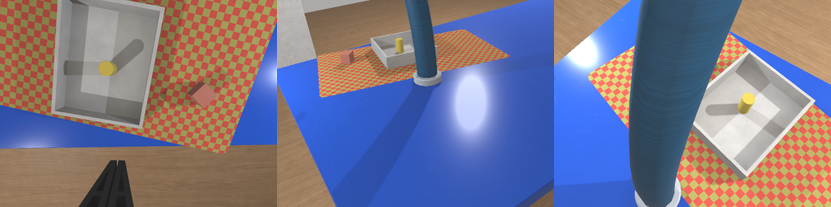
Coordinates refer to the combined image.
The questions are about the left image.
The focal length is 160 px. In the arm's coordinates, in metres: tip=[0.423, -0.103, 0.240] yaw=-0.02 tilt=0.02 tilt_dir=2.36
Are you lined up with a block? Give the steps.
Block: pixel (202, 94)
Where the gripper would land: (135, 98)
Gap right in the picture ≈ 0.141 m
Gap up in the picture ≈ 0.014 m
Picture right, in the arm's axes = (cos(yaw), sin(yaw)) = (cos(-0.02), sin(-0.02)) = (1.000, -0.020)
Picture up, in the arm's axes = (-sin(yaw), cos(yaw)) = (0.020, 1.000)
Move = gap right × picture right + gap up × picture up = 0.141 × (1.000, -0.020) + 0.014 × (0.020, 1.000) = (0.141, 0.011) m
Target = tip + move = (0.423, -0.103) + (0.141, 0.011) = (0.564, -0.092) m
Length of the move = √(0.141² + 0.011²) = 0.141 m
Lined up (within 0.02 m)? 0.141 ≥ 0.02, so no
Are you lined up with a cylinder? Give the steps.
Cylinder: pixel (108, 68)
Where the gripper would land: (135, 98)
Gap right in the picture ≈ -0.049 m
Gap up in the picture ≈ 0.066 m
Picture right, in the arm's axes = (cos(yaw), sin(yaw)) = (cos(-0.02), sin(-0.02)) = (1.000, -0.020)
Picture up, in the arm's axes = (-sin(yaw), cos(yaw)) = (0.020, 1.000)
Move = gap right × picture right + gap up × picture up = -0.049 × (1.000, -0.020) + 0.066 × (0.020, 1.000) = (-0.048, 0.067) m
Target = tip + move = (0.423, -0.103) + (-0.048, 0.067) = (0.375, -0.036) m
Length of the move = √((-0.048)² + 0.067²) = 0.082 m
Lined up (within 0.02 m)? 0.082 ≥ 0.02, so no
